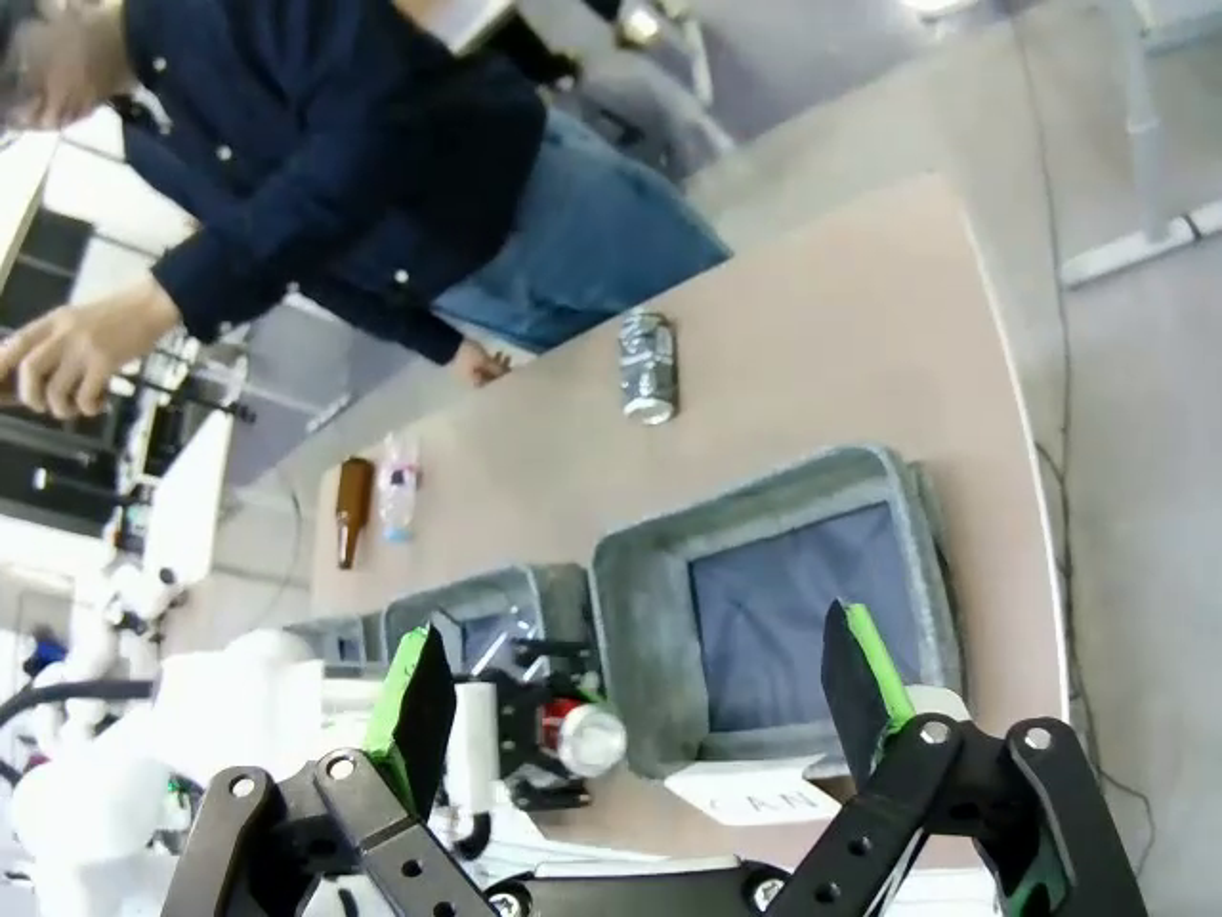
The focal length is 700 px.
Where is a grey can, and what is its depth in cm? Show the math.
Position in the image: (652, 365)
Endpoints: (649, 312), (649, 425)
Apparent size = 425 − 312 = 113 px
Actual size ≈ 12.1 cm
Depth = focal length × actual size / apparent size = 700 × 12.1 / 113 = 75.0 cm
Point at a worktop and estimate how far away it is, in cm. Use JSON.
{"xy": [860, 325], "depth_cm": 59.7}
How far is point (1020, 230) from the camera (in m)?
1.289
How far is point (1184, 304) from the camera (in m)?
1.010
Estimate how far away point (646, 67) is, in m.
2.306
